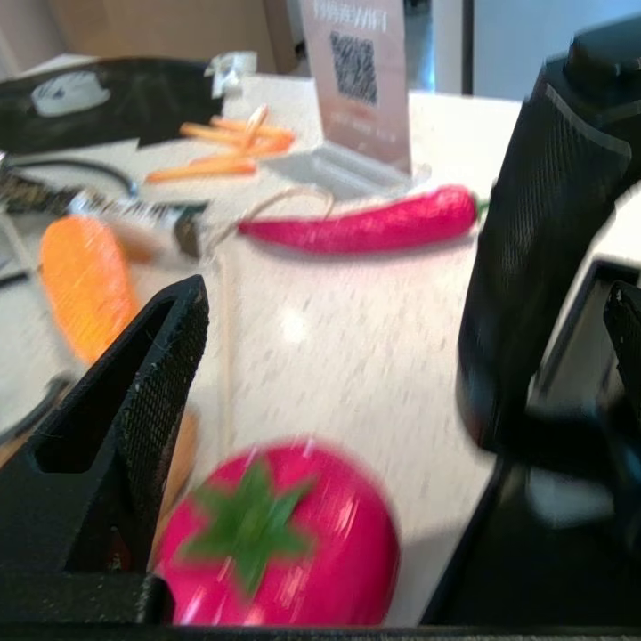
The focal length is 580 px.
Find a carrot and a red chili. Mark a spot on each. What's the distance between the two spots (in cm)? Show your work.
Carrot: pixel (88, 288), depth ≈ 33.2 cm
Red chili: pixel (425, 219), depth ≈ 36.4 cm
Difference in the image plane ≈ 20.3 cm
Depth difference = 36.4 − 33.2 = 3.2 cm
Total distance = √(difference in the image plane² + depth difference²) = √(20.3² + 3.2²) = 20.6 cm
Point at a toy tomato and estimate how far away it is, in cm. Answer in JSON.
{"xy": [278, 553], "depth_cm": 17.2}
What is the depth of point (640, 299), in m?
0.12
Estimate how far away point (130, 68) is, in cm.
68.8
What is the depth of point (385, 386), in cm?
29.8
